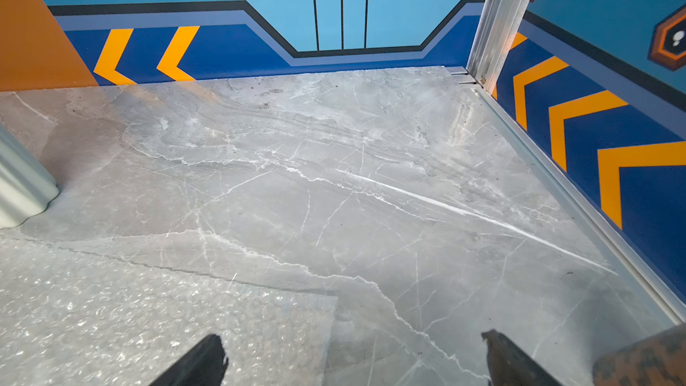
Would you say the bubble wrap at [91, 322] is less than 300 millimeters from the gripper's fingertips?
Yep
Would you say the brown patterned tape roll is left or right of the gripper?
Right
Depth estimate for the brown patterned tape roll, please. (Unit: millimetres)
116 millimeters
